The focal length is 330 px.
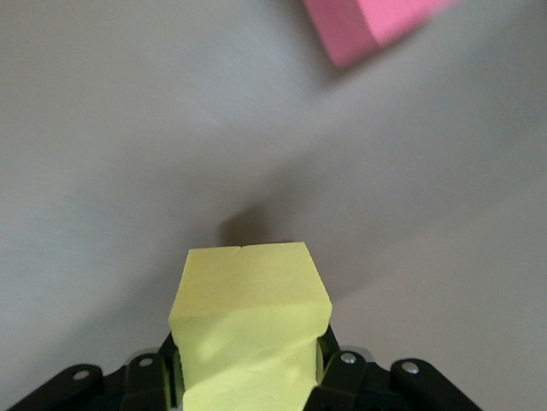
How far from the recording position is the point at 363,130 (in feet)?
0.623

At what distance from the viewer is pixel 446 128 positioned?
0.193 metres

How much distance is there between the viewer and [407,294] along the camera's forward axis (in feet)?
0.712

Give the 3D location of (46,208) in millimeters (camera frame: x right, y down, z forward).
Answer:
(-132, 1, 189)

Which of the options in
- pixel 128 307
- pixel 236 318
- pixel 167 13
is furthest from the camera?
pixel 128 307

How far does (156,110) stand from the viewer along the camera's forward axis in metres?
0.180

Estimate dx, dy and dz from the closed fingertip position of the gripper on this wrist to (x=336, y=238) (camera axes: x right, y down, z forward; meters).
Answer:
(0.048, -0.040, 0.040)

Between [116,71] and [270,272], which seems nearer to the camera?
[270,272]

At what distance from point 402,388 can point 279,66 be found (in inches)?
6.19

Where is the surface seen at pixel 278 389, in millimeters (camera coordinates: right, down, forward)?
(1, 74, 134)

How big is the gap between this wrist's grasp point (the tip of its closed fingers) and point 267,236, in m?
0.056

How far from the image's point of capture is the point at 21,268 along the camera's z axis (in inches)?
7.72

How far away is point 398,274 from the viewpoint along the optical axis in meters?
0.213

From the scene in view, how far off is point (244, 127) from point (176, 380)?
12.7cm

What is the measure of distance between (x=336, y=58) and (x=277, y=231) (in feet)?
0.331

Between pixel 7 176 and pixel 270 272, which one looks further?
pixel 7 176

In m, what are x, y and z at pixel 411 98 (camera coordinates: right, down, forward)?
(0.077, -0.061, 0.187)

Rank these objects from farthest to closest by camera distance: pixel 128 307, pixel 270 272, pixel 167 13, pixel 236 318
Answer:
pixel 128 307 > pixel 167 13 > pixel 270 272 > pixel 236 318

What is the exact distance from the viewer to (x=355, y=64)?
0.181 meters

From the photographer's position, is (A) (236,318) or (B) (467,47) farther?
(B) (467,47)

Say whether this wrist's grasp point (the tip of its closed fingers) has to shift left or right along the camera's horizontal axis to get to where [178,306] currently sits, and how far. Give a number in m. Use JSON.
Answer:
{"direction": "left", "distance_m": 0.026}

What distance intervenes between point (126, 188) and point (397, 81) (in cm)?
16.5

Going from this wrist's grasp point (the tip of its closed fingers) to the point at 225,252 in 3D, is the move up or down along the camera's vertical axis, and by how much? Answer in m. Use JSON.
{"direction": "up", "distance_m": 0.037}

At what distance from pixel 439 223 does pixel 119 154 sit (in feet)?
0.643

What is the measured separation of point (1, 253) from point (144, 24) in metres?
0.156

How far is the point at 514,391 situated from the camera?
0.241 meters

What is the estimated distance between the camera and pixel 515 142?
0.198m
